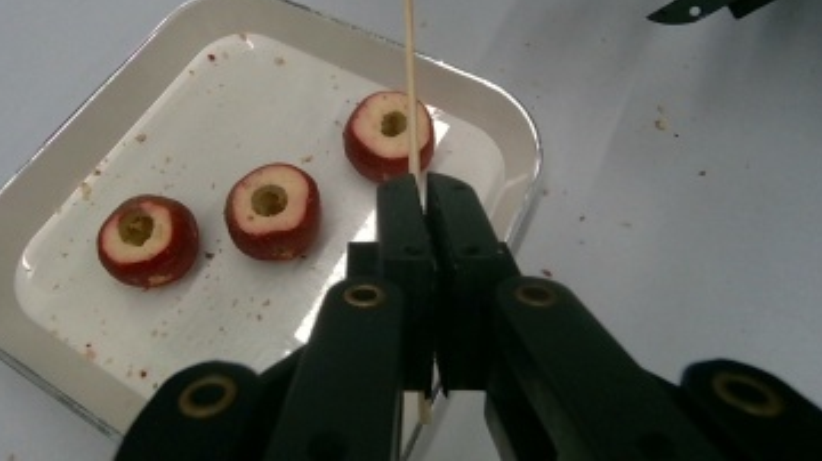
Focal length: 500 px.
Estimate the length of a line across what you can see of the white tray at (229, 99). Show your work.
Actual span ≈ 15.2 cm
Edges: (37, 384), (373, 36)
Span in the image = sqrt((373 - 37)^2 + (384 - 36)^2) = 484 px
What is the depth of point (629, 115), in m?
0.19
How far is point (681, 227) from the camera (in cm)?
16.8
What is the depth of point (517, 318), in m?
0.07
